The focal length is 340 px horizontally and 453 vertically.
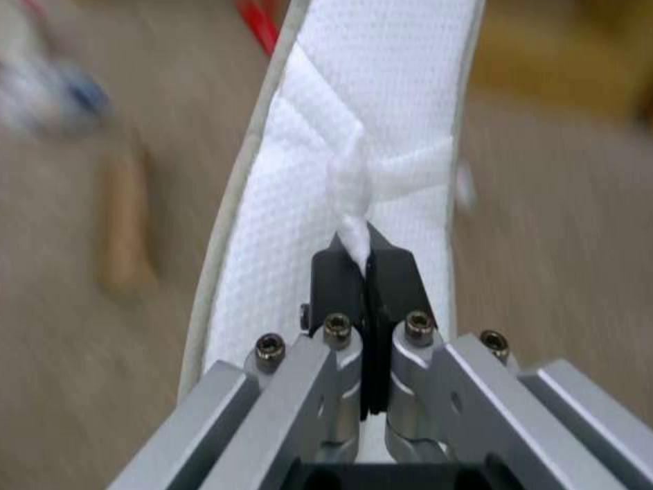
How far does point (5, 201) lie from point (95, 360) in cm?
25.8

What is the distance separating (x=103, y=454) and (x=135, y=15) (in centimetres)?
73.5

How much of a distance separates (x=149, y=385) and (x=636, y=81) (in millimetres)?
909

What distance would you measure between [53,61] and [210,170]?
0.401 meters

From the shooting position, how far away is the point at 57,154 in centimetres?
51.3

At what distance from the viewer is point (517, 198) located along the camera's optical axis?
0.556 meters

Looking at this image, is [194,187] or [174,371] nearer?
[174,371]

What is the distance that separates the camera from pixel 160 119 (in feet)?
1.897

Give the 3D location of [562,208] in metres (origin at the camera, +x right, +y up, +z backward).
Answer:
(0.395, 0.046, -0.554)

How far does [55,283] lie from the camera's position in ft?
1.325

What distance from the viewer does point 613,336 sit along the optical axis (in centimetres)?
43.6

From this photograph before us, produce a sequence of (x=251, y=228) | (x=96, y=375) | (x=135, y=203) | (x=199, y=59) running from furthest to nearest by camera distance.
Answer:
(x=199, y=59) > (x=135, y=203) > (x=96, y=375) > (x=251, y=228)

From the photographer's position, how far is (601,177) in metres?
0.608

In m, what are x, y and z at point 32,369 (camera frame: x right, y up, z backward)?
(-0.313, -0.099, -0.352)

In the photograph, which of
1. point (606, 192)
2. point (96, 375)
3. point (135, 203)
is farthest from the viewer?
point (606, 192)

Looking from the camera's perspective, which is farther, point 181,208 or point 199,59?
point 199,59

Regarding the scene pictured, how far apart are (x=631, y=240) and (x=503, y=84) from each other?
317mm

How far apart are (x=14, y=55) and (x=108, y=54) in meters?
0.152

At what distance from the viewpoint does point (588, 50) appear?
0.666 metres

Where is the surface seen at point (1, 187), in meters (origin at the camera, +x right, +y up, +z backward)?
(-0.462, 0.062, -0.470)

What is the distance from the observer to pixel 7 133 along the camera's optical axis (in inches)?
20.66

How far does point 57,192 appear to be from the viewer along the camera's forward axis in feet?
1.559

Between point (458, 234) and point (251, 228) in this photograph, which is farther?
point (458, 234)
